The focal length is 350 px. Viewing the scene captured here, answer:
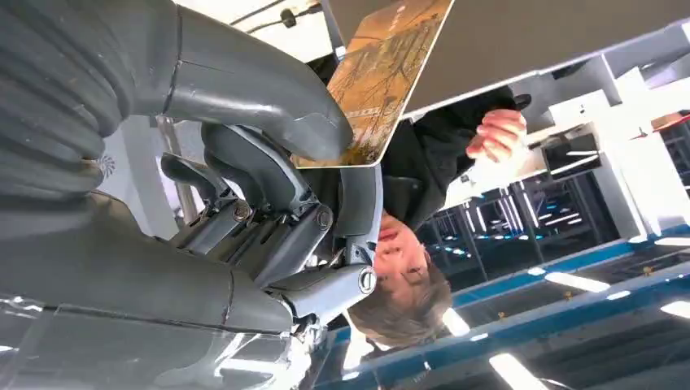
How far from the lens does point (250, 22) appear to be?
48.9 cm

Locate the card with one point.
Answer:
(382, 73)

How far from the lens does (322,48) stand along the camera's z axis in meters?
0.624
